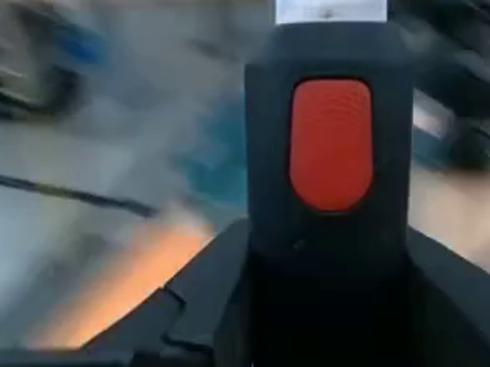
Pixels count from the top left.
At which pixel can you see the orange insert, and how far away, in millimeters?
column 329, row 142, 84 mm
